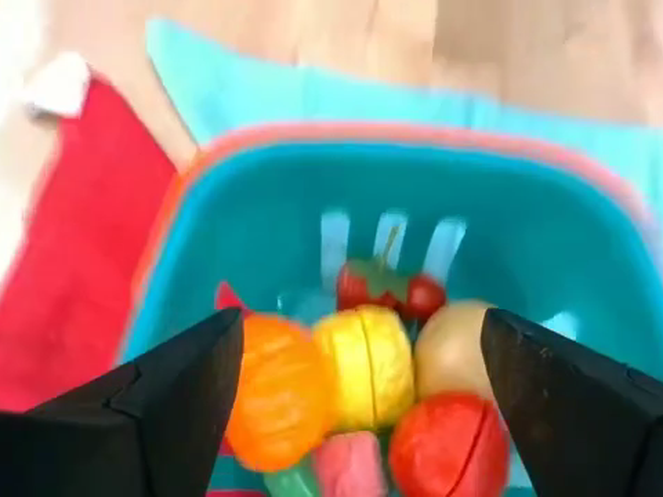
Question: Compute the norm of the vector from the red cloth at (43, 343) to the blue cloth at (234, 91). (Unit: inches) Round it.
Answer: 8 in or so.

